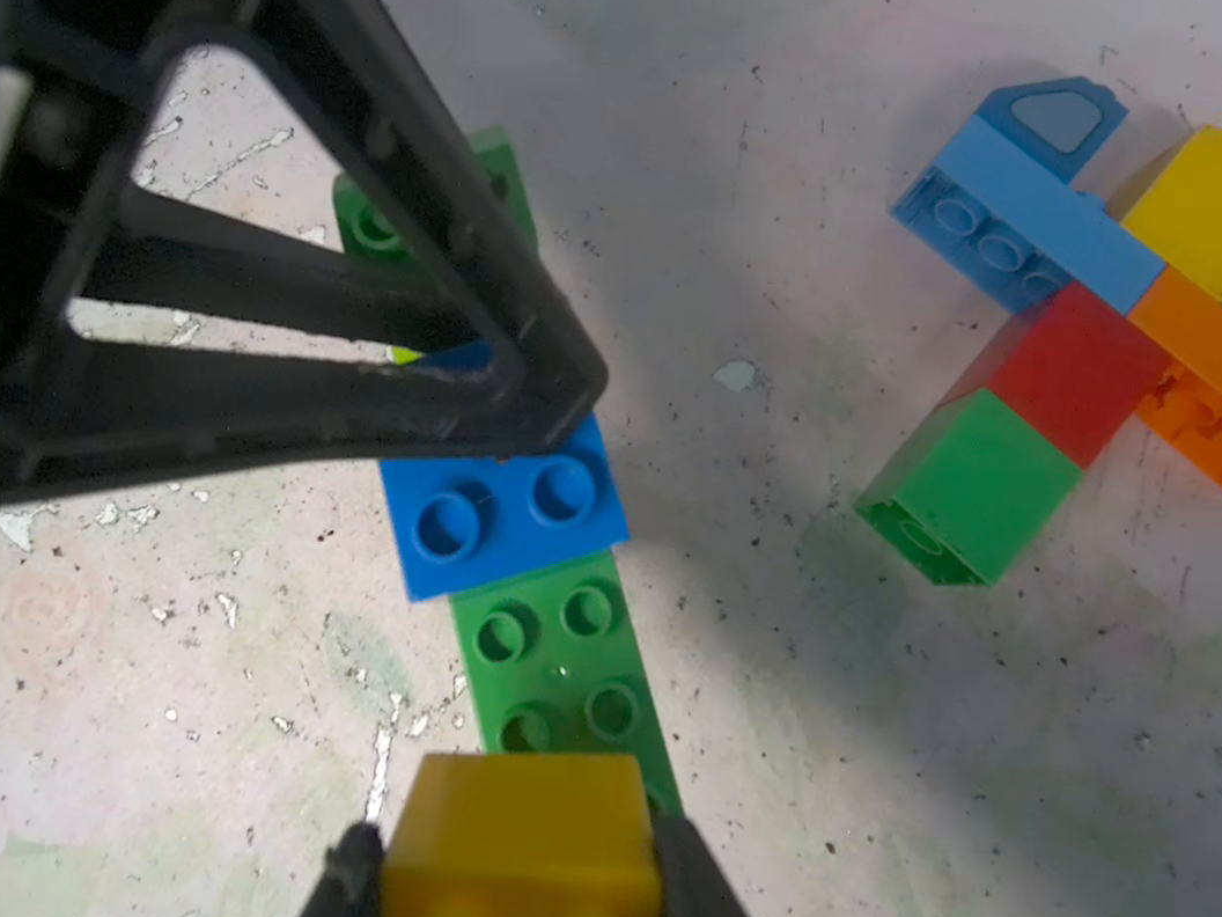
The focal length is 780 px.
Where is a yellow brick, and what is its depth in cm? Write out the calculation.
Pixel: (516, 872)
Edges: (382, 901), (661, 901)
Apparent size = 661 − 382 = 279 px
Real size ≈ 2.9 cm
Depth = focal length × real size / apparent size = 780 × 2.9 / 279 = 8.1 cm
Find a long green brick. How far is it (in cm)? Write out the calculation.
Pixel: (546, 636)
Edges: (481, 725), (647, 680)
Apparent size = √((647 − 481)² + (725 − 680)²) = 172 px
Real size ≈ 2.6 cm
Depth = focal length × real size / apparent size = 780 × 2.6 / 172 = 11.8 cm
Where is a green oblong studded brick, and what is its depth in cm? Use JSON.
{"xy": [971, 486], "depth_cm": 20.6}
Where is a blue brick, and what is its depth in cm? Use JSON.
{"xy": [987, 206], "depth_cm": 22.3}
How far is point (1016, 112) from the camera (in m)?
0.23
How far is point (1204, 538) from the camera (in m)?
0.23
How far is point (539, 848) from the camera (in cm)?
8.7
